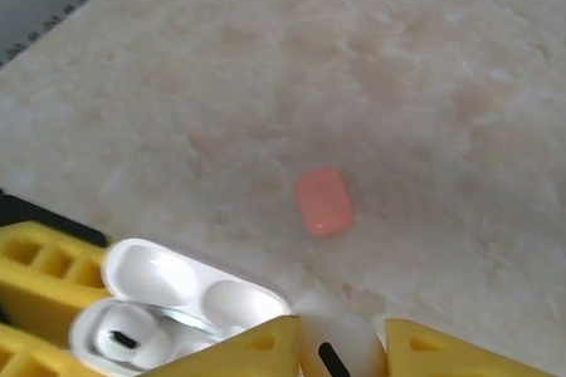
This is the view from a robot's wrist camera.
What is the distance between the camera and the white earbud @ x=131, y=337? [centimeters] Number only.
13.7

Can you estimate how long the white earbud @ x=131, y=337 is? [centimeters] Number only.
2.2

